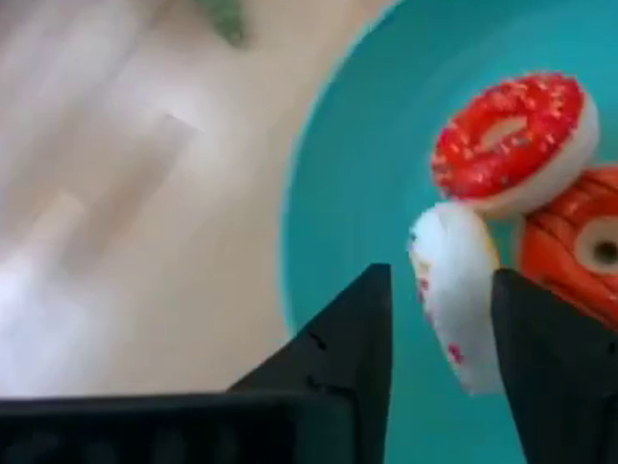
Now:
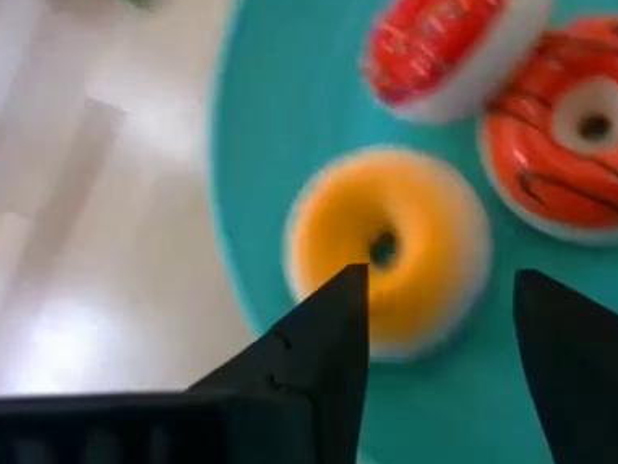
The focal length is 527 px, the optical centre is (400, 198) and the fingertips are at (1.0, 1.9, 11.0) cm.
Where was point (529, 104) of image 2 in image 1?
[560, 224]
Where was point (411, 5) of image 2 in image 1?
[480, 117]
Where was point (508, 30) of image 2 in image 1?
[556, 167]
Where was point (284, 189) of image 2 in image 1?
[340, 233]
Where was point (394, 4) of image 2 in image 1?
[467, 110]
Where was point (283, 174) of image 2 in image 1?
[341, 219]
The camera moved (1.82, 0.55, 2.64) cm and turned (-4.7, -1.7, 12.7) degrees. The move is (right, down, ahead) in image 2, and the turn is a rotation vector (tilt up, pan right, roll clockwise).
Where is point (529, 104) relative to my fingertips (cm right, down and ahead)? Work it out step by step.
Same point in image 1: (560, 224)
Lens distortion: small
Without the rotation = (560, 224) rotated by (4.7, 1.7, -12.7) degrees = (575, 143)
Disparity in x = 575 - 529 = 46 px
Pixels from centre = 575 - 400 = 175 px
Depth = (focal length × move right - pixels from centre × move ahead) / disparity = (527 × 1.82 - 175 × 2.64) / 46 = (959.14 - 462) / 46 = 497.14 / 46 = 10.8 cm
Right of the camera = (x - centre x) × depth / focal length = (529 - 400) × 10.8 / 527 = 2.6 cm
Down from the camera = (y - centre y) × depth / focal length = (104 - 198) × 10.8 / 527 = -1.9 cm
From the fingertips = (right, down, depth) - fingertips = (2.6, -1.9, 10.8) - (1.0, 1.9, 11.0) = (1.6, -3.8, -0.2) cm
Would the fingertips close on that exact spot? no
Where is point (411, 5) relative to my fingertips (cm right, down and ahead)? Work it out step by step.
Same point in image 1: (480, 117)
Lens distortion: small
Without the rotation = (480, 117) rotated by (4.7, 1.7, -12.7) degrees = (472, 54)
Disparity in x = 472 - 411 = 61 px
Pixels from centre = 472 - 400 = 72 px
Depth = (focal length × move right - pixels from centre × move ahead) / disparity = (527 × 1.82 - 72 × 2.64) / 61 = (959.14 - 190.08) / 61 = 769.06 / 61 = 12.6 cm
Right of the camera = (x - centre x) × depth / focal length = (411 - 400) × 12.6 / 527 = 0.3 cm
Down from the camera = (y - centre y) × depth / focal length = (5 - 198) × 12.6 / 527 = -4.6 cm
From the fingertips = (right, down, depth) - fingertips = (0.3, -4.6, 12.6) - (1.0, 1.9, 11.0) = (-0.7, -6.5, 1.6) cm
Would the fingertips close on that exact spot? no
